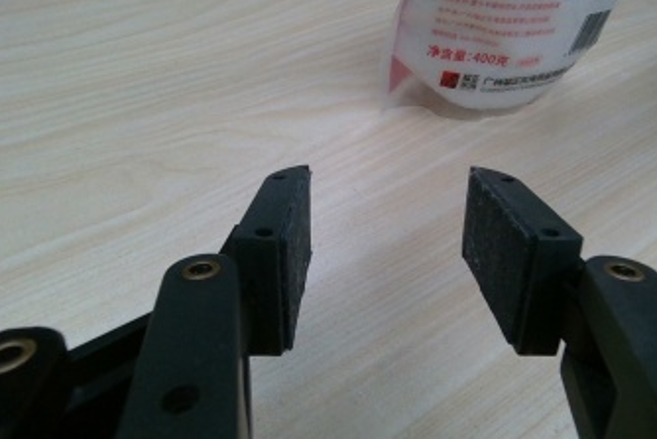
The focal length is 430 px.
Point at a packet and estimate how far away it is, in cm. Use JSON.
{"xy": [496, 28], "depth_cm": 18.3}
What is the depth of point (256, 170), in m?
0.190
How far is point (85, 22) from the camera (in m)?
0.243
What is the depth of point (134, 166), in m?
0.184
